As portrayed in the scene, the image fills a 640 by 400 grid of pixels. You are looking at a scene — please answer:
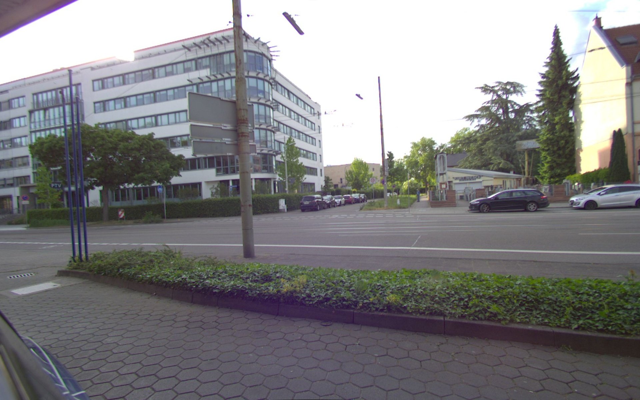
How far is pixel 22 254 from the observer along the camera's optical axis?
14.1 m

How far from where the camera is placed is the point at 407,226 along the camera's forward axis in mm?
16010

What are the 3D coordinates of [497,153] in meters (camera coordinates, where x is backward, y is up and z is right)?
(-68.99, 9.14, 37.76)

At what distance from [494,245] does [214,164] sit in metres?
37.3

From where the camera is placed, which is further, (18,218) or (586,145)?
(18,218)

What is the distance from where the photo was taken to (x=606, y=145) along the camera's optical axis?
30.1 m

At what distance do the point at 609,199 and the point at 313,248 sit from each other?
2087 cm

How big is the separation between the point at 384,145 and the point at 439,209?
7.40 meters

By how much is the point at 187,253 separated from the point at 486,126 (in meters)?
76.6

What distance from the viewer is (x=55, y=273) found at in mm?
8616

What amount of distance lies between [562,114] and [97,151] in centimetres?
5111

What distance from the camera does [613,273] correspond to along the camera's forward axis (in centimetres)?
596

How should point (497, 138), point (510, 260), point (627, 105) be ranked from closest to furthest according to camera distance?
1. point (510, 260)
2. point (627, 105)
3. point (497, 138)

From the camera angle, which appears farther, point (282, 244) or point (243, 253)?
point (282, 244)

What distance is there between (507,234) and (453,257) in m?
5.08

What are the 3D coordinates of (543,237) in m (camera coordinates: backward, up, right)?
(-10.72, -1.20, 7.37)

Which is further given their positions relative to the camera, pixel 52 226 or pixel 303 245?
pixel 52 226

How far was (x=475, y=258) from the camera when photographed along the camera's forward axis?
27.8ft

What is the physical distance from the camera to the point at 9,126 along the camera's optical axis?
177ft

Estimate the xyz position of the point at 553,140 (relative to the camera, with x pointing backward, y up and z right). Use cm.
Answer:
(-3864, 654, 2774)

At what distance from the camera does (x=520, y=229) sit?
1261 cm

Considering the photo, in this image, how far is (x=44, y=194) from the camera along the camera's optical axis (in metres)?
42.5

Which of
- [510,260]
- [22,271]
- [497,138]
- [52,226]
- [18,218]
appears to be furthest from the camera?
[497,138]
